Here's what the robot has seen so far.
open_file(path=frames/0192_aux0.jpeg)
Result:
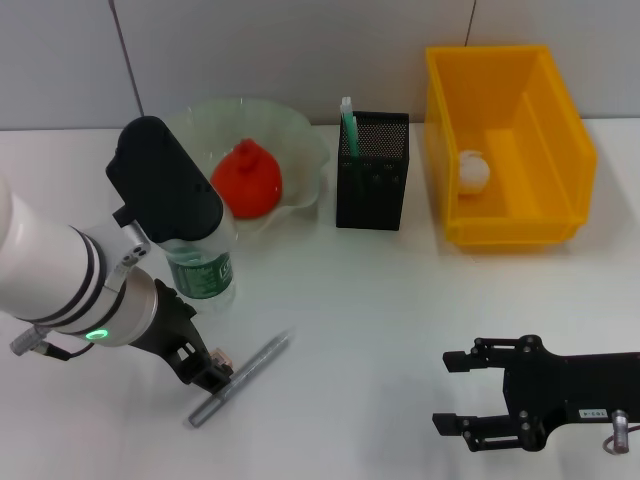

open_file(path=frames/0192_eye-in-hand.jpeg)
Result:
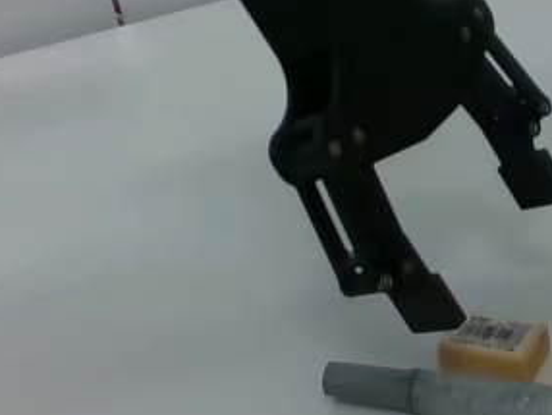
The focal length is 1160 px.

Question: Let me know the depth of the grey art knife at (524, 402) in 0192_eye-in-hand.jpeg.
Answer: About 36 centimeters.

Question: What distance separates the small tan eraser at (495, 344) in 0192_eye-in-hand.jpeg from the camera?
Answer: The depth is 38 centimeters.

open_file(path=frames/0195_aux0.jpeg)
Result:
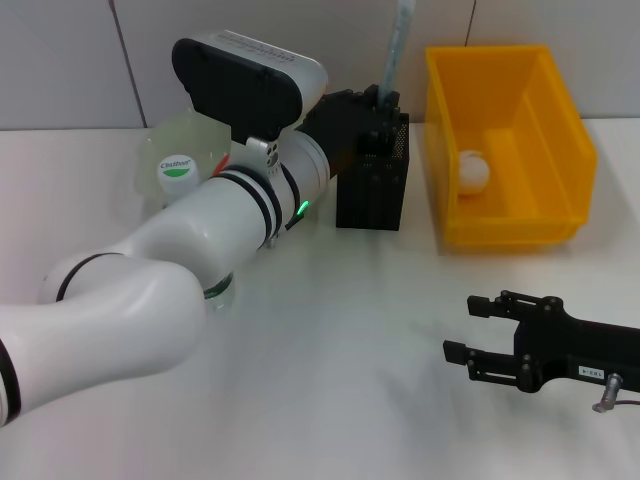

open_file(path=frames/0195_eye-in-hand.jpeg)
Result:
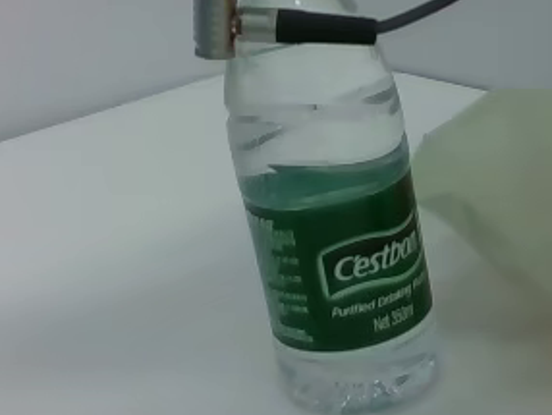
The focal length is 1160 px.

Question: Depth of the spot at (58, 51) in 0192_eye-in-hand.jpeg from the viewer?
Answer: Approximately 83 centimeters.

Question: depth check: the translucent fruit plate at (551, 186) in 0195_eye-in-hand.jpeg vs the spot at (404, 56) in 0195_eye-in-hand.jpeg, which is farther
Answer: It's the spot at (404, 56) in 0195_eye-in-hand.jpeg.

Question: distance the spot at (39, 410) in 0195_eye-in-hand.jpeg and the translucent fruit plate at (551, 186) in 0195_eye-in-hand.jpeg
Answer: I get 25 centimeters.

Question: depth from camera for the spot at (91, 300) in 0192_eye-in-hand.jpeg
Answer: I'd say 50 centimeters.

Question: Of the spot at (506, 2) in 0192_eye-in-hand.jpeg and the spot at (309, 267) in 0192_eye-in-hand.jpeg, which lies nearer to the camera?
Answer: It's the spot at (309, 267) in 0192_eye-in-hand.jpeg.

